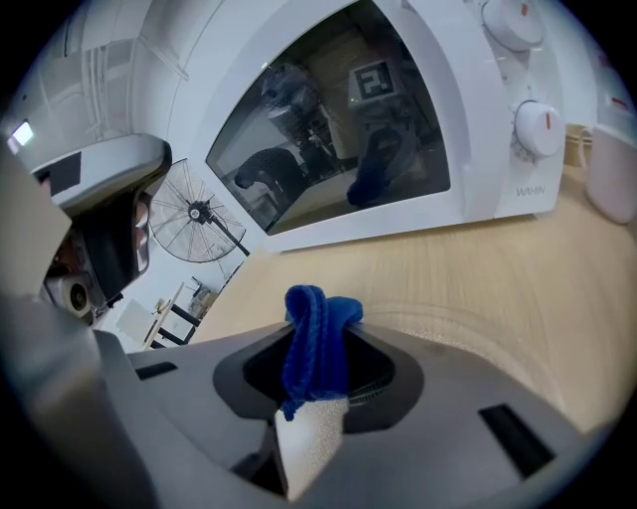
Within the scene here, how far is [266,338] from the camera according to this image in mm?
77

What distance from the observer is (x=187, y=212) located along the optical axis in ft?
3.023

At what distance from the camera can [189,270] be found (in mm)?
1910

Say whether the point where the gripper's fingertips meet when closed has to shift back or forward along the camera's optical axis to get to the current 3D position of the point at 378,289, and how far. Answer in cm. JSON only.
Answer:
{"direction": "forward", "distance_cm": 3.5}

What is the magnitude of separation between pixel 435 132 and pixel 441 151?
0.016 meters

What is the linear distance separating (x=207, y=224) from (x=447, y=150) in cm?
139.2

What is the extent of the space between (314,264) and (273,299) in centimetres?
8.3

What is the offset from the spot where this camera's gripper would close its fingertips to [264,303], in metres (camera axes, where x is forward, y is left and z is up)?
(0.116, 0.083, -0.031)

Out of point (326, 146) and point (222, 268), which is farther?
point (222, 268)

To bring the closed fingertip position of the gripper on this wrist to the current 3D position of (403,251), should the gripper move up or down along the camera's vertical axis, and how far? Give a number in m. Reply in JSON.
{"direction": "up", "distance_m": 0.053}

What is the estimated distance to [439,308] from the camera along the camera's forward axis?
0.318 ft

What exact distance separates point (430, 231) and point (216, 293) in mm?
2842

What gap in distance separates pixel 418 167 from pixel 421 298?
0.112 meters

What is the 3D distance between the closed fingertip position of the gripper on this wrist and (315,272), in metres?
0.110

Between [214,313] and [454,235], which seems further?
[214,313]

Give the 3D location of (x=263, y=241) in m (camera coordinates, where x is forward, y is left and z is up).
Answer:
(0.288, 0.116, 0.019)

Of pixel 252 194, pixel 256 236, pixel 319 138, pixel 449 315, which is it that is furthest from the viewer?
pixel 256 236

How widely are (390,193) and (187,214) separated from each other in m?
1.383

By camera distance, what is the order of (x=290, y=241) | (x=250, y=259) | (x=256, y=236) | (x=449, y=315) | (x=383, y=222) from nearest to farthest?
(x=449, y=315) → (x=383, y=222) → (x=290, y=241) → (x=256, y=236) → (x=250, y=259)

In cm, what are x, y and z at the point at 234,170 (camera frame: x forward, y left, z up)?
(18.0, 12.2, 11.3)

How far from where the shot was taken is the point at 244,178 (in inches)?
7.34

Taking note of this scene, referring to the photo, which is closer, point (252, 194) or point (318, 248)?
point (252, 194)

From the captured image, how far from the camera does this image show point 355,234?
7.37 inches

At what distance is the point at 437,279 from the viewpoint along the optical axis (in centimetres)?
11.4

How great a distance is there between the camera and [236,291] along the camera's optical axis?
310mm

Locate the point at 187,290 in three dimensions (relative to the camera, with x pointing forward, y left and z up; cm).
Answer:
(189.2, 212.5, -63.6)

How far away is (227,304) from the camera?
11.37 inches
